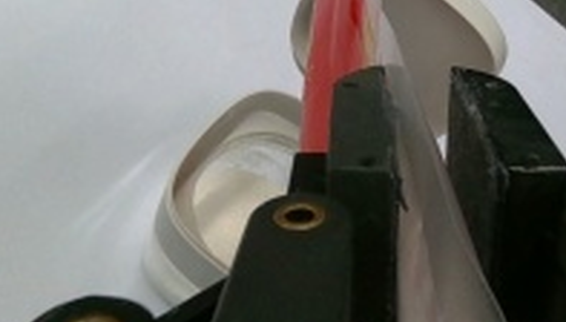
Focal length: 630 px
Operator: i need the depth for the container at (228, 185)
(Unit: centimetres) Leave out the unit.
Robot: 33.9
Operator: Which is at less depth: pixel (343, 231) or pixel (216, 50)?
Robot: pixel (343, 231)
Operator: Say the depth of pixel (239, 58). (Unit: centimetres) Leave out the unit.
Robot: 36.9
Operator: Please report the distance between the lens and pixel (461, 27). (Unit: centimetres) Leave out the unit.
Robot: 19.4
Operator: camera to pixel (277, 303) distance pls
(Unit: centimetres) Leave out the unit.
Robot: 6.3
Operator: If I'm looking through this camera, how far away is pixel (170, 242), in centimetres? Leave out the unit.
Robot: 23.6
